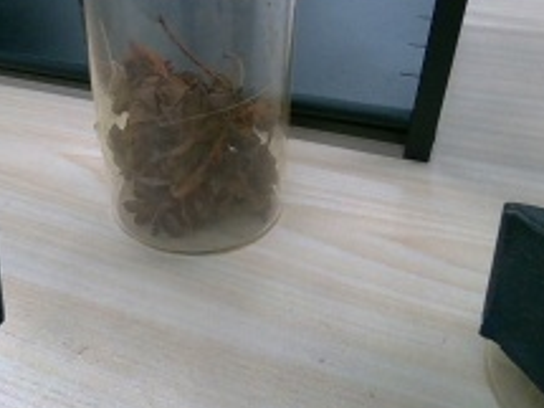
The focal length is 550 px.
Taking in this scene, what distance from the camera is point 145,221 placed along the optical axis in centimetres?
18.2

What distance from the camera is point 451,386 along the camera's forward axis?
0.507 ft

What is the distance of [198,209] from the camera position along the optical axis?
17.7 cm

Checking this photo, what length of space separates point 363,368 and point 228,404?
0.126 feet

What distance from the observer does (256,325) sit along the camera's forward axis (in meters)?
0.166

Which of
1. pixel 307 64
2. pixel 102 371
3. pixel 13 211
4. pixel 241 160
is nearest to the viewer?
pixel 102 371

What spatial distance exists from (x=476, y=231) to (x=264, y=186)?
0.078m

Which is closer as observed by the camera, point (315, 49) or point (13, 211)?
point (13, 211)

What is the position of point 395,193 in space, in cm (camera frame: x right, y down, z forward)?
(4.6, -0.4, 22.1)

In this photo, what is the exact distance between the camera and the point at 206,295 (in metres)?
0.173

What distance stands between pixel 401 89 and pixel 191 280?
0.150 m

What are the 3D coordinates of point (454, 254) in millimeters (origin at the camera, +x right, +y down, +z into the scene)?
(60, 17, 195)

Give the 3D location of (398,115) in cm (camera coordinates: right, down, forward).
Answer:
(5.1, -3.7, 23.8)

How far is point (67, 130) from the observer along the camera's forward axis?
246 mm

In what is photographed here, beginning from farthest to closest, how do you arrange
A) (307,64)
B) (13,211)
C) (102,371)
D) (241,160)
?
(307,64)
(13,211)
(241,160)
(102,371)

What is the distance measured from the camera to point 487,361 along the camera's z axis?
0.530ft

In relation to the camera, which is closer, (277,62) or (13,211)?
(277,62)

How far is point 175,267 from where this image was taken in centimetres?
18.2

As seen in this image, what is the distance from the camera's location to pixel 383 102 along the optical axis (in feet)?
0.852

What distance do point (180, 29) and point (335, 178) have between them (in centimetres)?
10.2

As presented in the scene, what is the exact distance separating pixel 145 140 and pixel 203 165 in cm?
2.0

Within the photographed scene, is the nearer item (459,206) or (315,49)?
(459,206)

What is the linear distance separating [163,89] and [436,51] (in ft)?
0.356
